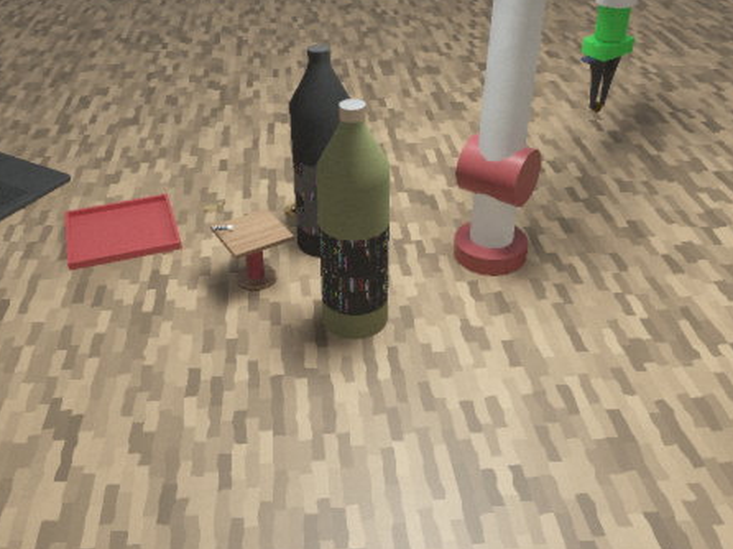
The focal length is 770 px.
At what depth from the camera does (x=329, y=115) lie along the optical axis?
102.8cm

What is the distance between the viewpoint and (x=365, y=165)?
0.88 meters

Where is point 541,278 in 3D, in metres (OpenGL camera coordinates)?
(0.249, -0.005, -1.122)

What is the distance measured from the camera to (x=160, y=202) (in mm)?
1291

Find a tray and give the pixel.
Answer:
(120, 230)

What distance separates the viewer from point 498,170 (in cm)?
103.8

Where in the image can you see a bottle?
[354,227]

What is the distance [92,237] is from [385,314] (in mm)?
509

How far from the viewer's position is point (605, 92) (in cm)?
133.7

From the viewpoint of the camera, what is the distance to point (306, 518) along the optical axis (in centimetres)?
79.0

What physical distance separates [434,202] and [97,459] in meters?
0.69

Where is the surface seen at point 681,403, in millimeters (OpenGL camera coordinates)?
(364, -149, -925)

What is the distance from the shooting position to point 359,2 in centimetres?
220.8

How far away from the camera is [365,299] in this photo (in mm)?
978

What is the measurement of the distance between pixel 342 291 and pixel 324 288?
0.03 m
